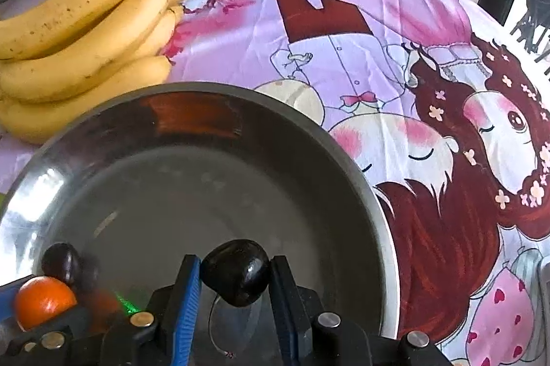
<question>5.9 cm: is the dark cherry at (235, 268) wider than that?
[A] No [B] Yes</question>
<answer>A</answer>
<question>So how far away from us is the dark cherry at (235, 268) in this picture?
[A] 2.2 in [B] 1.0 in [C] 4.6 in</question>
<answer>C</answer>
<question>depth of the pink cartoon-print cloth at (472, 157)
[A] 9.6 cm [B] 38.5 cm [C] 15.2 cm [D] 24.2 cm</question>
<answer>C</answer>
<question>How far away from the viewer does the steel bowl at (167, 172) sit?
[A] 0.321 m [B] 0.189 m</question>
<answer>B</answer>
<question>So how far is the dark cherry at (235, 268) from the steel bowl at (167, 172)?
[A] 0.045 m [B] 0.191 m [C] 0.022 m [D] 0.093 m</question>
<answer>D</answer>
